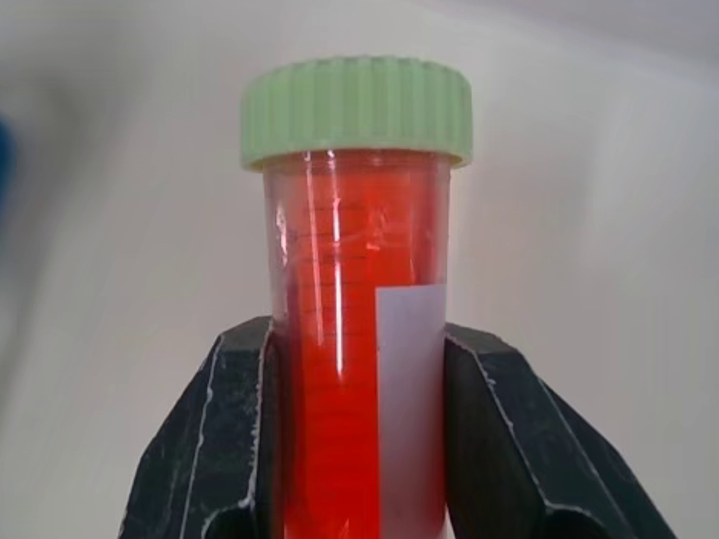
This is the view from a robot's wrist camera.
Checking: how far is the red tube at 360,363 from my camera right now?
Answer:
about 79 millimeters
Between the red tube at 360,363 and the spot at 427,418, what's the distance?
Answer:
about 13 millimeters
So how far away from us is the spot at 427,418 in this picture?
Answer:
about 83 millimeters
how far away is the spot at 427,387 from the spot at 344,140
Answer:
about 35 millimeters
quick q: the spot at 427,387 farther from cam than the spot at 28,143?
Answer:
nope
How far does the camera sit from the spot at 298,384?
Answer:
about 82 millimeters
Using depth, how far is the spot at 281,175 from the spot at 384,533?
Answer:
about 50 millimeters
